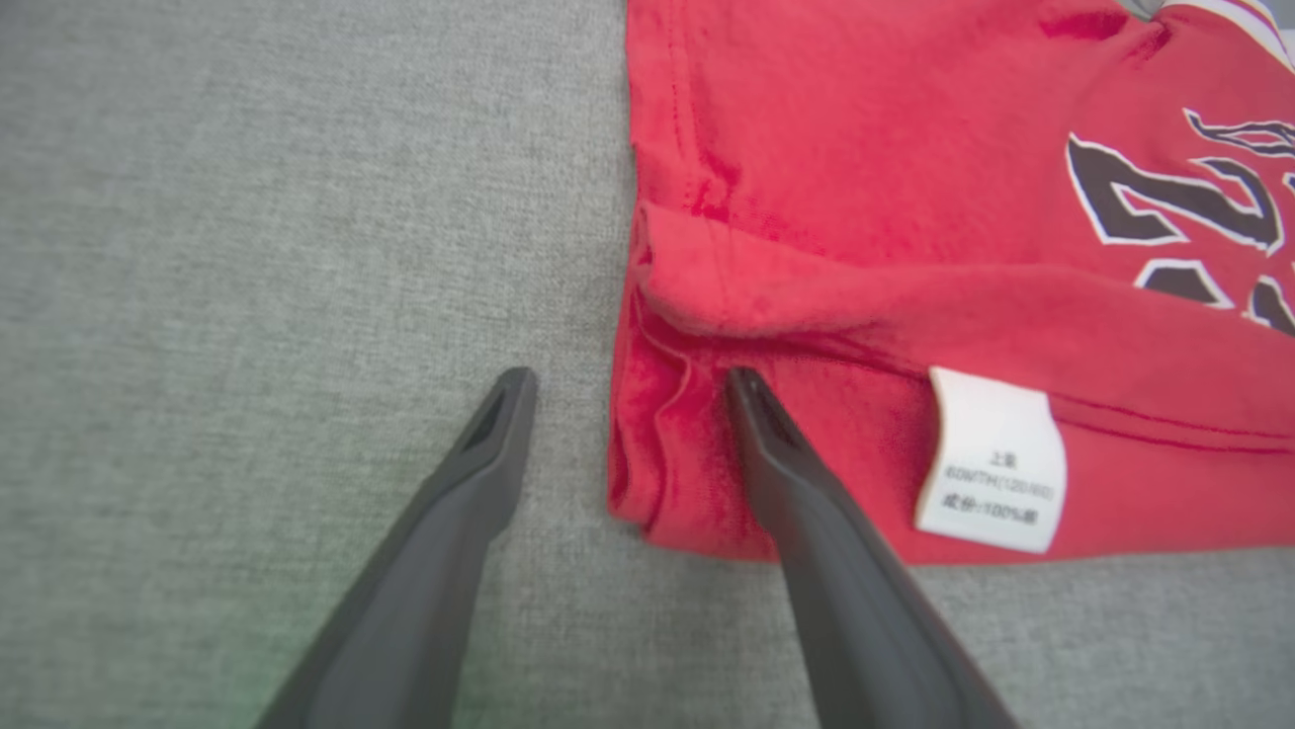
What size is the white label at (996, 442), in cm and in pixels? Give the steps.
Real span: about 3.3 cm
Edges: (986, 543), (1003, 383)
Span in the image = sqrt((1003 - 986)^2 + (543 - 383)^2) = 161 px
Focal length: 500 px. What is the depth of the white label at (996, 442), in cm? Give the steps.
Distance = focal length * real span / span in the image = 500 * 3.3 / 161 = 10.2 cm
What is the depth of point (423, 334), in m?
0.095
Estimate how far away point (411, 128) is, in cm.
11.1
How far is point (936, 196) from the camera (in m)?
0.130
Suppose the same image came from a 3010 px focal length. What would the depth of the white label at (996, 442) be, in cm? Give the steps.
Distance = focal length * real span / span in the image = 3010 * 3.3 / 161 = 61.7 cm
